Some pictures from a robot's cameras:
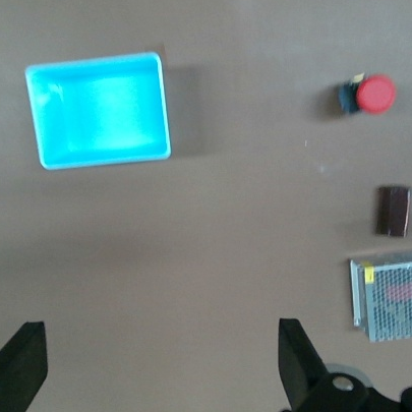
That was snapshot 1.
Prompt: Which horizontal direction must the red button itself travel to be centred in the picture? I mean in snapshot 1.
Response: Left

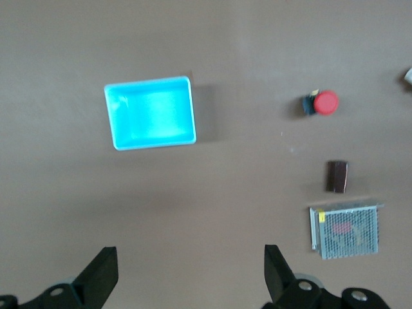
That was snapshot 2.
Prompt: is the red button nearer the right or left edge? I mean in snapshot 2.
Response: Right

